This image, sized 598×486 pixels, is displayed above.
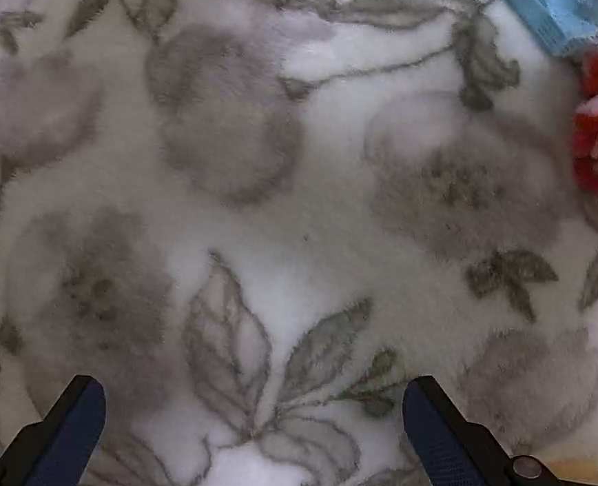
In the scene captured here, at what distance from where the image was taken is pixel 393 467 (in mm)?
119

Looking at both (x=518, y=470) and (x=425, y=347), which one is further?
(x=425, y=347)

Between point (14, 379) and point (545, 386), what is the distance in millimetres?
184

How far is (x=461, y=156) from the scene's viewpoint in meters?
0.128

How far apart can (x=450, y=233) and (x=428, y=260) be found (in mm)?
12

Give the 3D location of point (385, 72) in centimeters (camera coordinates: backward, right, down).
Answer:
(-12.9, 2.9, -5.5)

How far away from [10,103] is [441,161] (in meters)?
0.151

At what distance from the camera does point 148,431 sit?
11.6 cm

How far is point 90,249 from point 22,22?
3.98 inches

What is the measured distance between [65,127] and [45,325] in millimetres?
66

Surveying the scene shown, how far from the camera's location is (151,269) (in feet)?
0.394

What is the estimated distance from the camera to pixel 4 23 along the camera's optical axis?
0.124m

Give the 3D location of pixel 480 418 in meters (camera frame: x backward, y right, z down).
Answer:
(-0.121, 0.061, 0.056)

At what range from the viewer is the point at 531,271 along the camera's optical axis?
0.413 ft

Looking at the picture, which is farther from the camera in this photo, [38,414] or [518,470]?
[38,414]

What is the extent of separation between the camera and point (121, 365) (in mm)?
118

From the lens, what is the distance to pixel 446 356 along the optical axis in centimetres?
12.2

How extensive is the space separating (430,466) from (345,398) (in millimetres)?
35

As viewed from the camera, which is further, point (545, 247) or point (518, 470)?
point (545, 247)

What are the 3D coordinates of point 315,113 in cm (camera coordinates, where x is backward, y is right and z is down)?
(-12.6, 0.6, -4.0)

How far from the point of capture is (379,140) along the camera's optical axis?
12.7 cm
